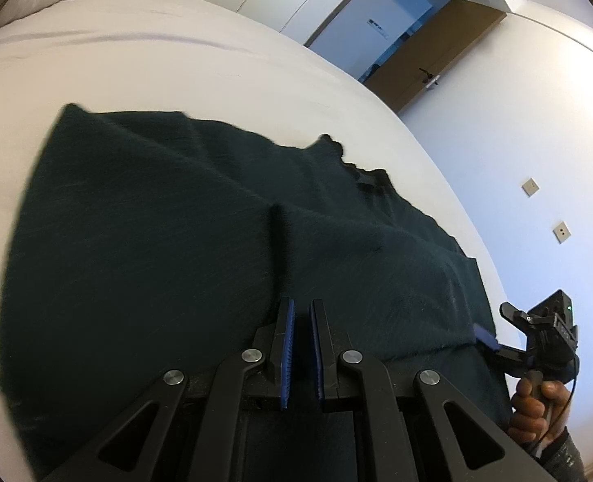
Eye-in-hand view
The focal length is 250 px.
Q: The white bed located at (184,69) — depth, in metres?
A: 0.250 m.
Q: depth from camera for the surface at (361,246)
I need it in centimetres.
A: 19.4 cm.
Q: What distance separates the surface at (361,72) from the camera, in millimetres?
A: 2955 mm.
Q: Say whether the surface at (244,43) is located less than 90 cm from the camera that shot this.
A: Yes.
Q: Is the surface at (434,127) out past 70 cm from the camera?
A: Yes.
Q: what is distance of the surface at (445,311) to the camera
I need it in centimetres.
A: 21.0 cm.
